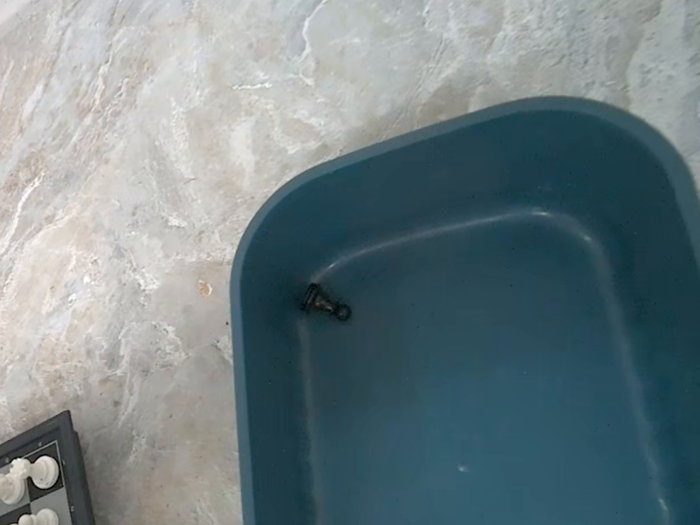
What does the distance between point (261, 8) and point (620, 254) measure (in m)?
0.256

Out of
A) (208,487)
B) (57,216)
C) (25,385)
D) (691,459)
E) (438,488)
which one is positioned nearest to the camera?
(691,459)

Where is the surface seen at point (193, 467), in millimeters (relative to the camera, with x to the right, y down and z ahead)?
(-87, 108, 307)

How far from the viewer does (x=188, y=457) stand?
309mm

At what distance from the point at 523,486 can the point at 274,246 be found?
148mm

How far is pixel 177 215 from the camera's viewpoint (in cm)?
36.8

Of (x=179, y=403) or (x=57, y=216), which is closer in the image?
(x=179, y=403)

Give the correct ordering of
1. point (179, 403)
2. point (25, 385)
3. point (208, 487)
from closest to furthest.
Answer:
point (208, 487) < point (179, 403) < point (25, 385)

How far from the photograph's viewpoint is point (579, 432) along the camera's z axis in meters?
0.280

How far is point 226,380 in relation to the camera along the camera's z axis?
1.053ft

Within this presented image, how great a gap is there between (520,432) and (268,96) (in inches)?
9.13

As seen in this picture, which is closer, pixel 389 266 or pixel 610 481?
pixel 610 481

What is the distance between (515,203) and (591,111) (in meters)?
0.061

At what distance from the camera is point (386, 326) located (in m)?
0.313

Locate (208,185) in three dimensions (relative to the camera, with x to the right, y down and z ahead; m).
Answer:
(-0.092, -0.046, 0.371)

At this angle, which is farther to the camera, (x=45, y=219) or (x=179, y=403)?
(x=45, y=219)

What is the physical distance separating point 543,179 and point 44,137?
0.346m

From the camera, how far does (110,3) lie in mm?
451

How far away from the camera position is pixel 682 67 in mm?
332

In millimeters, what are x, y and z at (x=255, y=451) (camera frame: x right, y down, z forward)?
(-41, 77, 244)

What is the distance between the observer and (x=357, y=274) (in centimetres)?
32.6

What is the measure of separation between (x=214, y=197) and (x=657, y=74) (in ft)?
0.716

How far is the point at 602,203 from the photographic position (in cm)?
29.2
